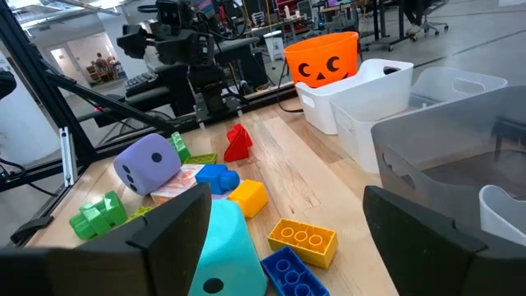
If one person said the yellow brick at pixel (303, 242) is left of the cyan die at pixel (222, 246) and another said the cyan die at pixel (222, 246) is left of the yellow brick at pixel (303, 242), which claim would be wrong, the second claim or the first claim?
The first claim.
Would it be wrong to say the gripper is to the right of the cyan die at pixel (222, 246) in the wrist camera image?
No.
